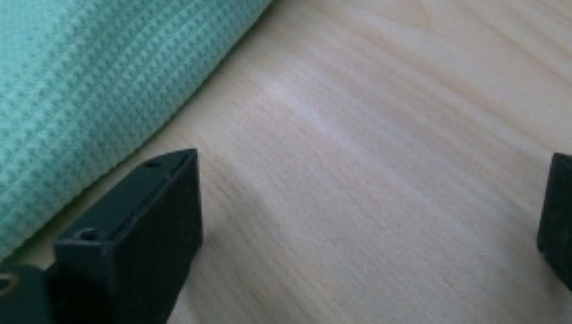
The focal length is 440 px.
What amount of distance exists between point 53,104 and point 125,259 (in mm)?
58

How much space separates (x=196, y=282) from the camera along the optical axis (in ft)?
0.336

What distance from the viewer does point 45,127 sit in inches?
4.09

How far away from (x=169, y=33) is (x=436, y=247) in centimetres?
8.6

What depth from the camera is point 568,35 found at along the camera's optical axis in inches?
4.91

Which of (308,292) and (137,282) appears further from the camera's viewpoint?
(308,292)

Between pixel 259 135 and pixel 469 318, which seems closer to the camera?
pixel 469 318

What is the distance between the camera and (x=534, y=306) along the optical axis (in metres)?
0.093

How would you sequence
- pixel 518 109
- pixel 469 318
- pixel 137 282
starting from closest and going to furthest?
pixel 137 282 → pixel 469 318 → pixel 518 109

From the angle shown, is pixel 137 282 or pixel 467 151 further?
pixel 467 151

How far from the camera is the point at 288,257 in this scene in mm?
103

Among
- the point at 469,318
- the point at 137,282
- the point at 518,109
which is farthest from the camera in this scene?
the point at 518,109

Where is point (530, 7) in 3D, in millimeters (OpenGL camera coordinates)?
(77, 49, -131)

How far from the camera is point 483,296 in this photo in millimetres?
95

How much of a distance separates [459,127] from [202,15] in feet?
0.246

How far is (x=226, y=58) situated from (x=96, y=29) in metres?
0.036

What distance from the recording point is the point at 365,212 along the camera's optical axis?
106mm

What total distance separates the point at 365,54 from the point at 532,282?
7.4 cm

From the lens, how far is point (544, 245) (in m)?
0.095

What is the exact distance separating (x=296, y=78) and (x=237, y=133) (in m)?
0.024

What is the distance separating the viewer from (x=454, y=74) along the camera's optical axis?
0.122 m

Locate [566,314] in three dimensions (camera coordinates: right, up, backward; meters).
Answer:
(0.061, -0.033, -0.091)

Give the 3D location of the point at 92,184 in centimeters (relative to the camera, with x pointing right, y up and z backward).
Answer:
(-4.3, -0.5, -10.3)
